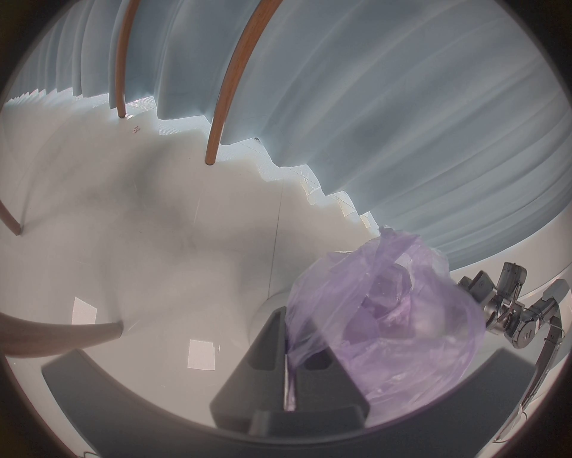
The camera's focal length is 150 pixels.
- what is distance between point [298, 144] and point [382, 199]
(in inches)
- Approx. 15.4 in.
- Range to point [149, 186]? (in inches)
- Approx. 10.3 in.
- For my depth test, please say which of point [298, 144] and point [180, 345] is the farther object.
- Point [298, 144].
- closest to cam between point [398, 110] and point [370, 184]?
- Point [398, 110].
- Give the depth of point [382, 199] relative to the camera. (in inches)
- Approx. 21.0 in.
